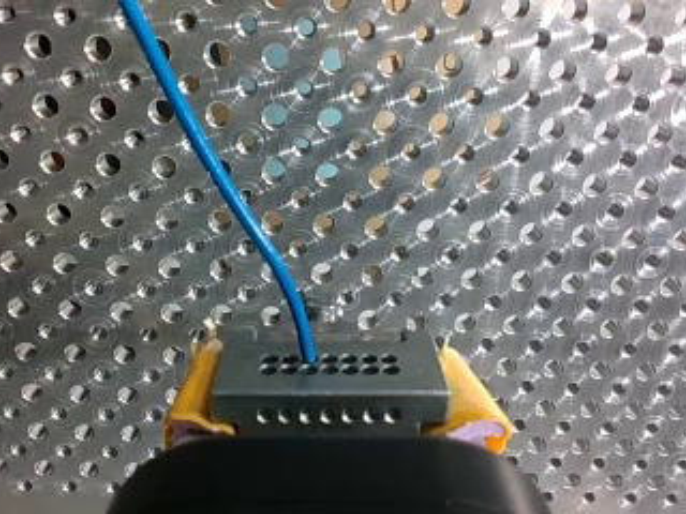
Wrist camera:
The range from the camera to point (x=50, y=311) is 258 mm.
Point (x=631, y=189) has a depth from the camera of 252 mm.
The z-distance from the camera to point (x=299, y=223) is 250 mm.
Point (x=590, y=52) lies at roughly 232 mm from the camera.
The distance of point (x=631, y=189) from point (x=48, y=52) is about 220 mm.
The depth of point (x=605, y=88) is 237 mm.
